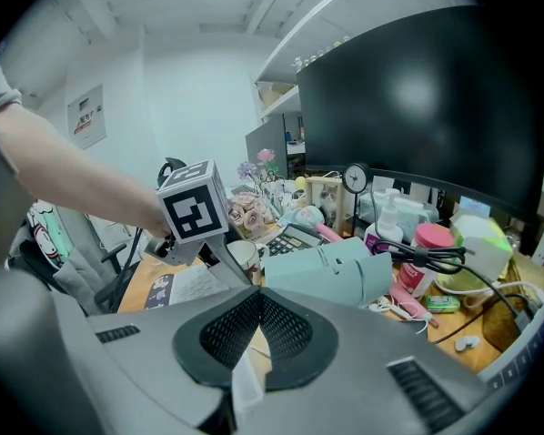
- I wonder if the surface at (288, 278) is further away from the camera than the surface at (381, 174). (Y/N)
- N
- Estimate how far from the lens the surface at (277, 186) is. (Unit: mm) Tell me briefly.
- 474 mm or so.
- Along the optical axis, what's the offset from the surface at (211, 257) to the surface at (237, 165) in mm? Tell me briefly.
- Just about 1188 mm.
